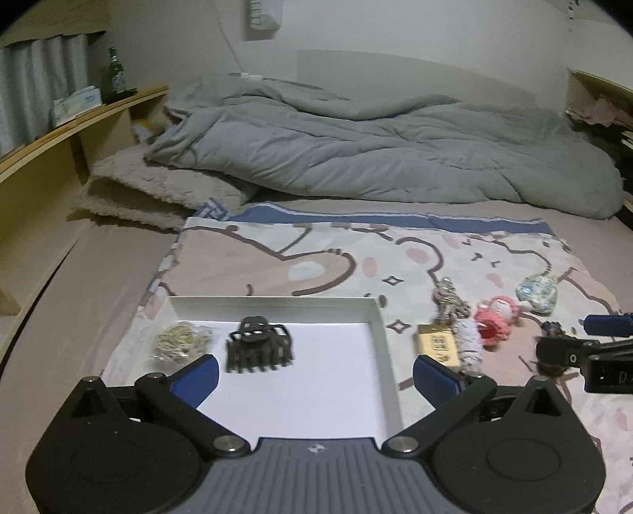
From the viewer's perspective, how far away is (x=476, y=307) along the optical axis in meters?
0.460

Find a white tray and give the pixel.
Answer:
[376,317]

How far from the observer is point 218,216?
630 millimetres

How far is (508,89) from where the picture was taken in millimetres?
920

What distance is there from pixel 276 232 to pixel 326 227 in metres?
0.102

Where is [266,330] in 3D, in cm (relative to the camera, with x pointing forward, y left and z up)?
(37.1, 6.2, -5.3)

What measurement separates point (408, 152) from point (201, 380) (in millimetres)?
845

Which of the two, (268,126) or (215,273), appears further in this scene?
(268,126)

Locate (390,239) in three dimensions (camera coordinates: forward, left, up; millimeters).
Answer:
(579, -151, 100)

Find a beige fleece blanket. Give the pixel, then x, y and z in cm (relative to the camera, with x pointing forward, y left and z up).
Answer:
(158, 189), at (59.4, 36.9, 23.1)

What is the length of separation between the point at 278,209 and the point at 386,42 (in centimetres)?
92.8

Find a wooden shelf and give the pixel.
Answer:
(59, 131)

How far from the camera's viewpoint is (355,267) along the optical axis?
526mm

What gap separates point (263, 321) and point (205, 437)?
0.320 meters

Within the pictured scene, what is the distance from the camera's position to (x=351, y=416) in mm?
329

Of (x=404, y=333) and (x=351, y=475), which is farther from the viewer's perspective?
(x=404, y=333)

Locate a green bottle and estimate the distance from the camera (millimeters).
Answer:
(112, 77), 748 millimeters

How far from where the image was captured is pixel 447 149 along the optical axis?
78.4cm

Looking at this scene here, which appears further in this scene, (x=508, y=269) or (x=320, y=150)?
(x=320, y=150)

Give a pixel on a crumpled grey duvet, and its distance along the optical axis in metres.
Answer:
[376, 146], 0.775 metres

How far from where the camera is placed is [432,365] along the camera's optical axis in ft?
0.386

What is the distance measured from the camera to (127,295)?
48.3cm
